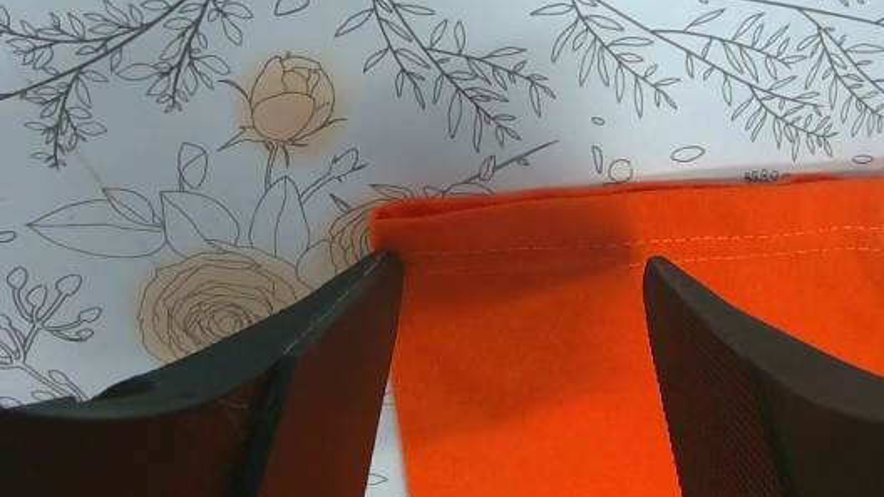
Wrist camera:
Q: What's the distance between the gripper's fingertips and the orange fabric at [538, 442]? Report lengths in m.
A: 0.061
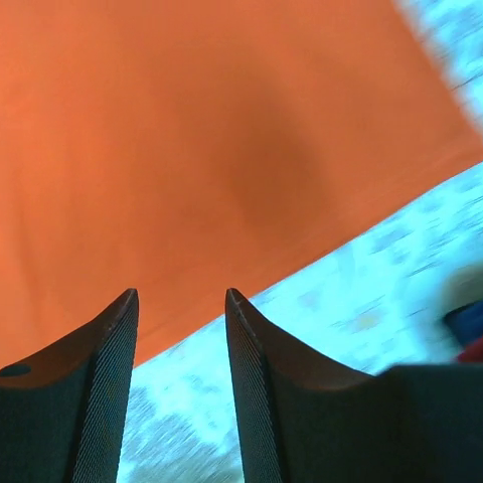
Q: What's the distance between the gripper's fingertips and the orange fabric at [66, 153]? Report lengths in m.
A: 0.154
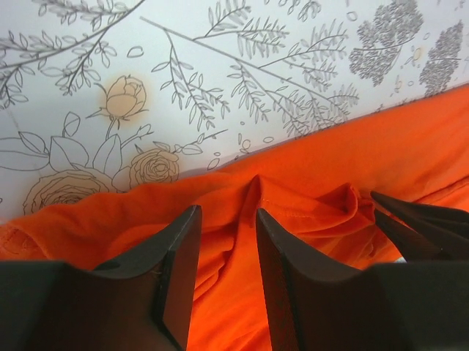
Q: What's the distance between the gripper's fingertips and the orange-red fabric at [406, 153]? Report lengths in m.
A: 0.205
